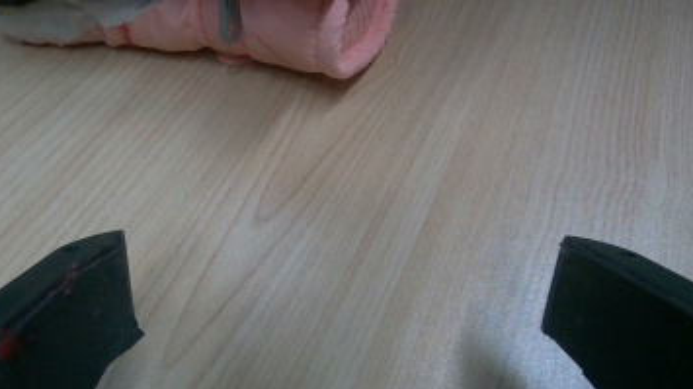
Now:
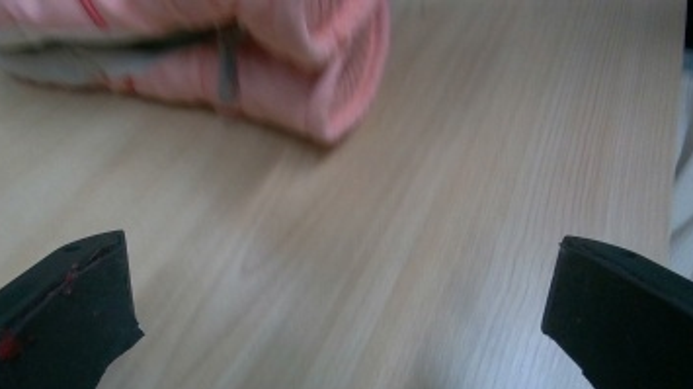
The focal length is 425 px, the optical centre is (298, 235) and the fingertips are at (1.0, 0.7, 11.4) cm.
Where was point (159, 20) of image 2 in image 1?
out of view
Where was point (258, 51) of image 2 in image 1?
out of view
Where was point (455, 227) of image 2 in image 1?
[486, 164]
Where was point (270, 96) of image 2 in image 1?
[276, 29]
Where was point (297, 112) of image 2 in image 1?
[307, 44]
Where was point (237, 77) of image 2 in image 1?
[239, 12]
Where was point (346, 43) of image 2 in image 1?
out of view
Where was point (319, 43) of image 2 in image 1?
out of view
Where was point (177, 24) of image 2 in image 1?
out of view
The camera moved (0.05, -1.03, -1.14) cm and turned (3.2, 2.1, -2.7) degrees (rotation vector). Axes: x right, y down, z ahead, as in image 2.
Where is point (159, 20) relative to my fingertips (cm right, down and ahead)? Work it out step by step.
Same point in image 1: out of view, so can't triangulate
Depth by eye: about 15.7 cm
Right of the camera = (x - centre x) * depth / focal length = (159 - 298) * 15.7 / 425 = -5.1 cm
Down from the camera = (y - centre y) * depth / focal length = (20 - 235) * 15.7 / 425 = -7.9 cm
Offset = (right, down, depth) - fingertips = (-5.1, -7.9, 15.7) - (1.0, 0.7, 11.4) = (-6.1, -8.6, 4.3) cm
Is that point where the fingertips would close? no
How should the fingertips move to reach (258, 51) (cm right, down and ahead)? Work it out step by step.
Same point in image 1: out of view, so can't triangulate
Depth by eye: about 16.1 cm
Right of the camera = (x - centre x) * depth / focal length = (258 - 298) * 16.1 / 425 = -1.5 cm
Down from the camera = (y - centre y) * depth / focal length = (51 - 235) * 16.1 / 425 = -7.0 cm
Offset = (right, down, depth) - fingertips = (-1.5, -7.0, 16.1) - (1.0, 0.7, 11.4) = (-2.5, -7.7, 4.7) cm
Is that point where the fingertips would close? no
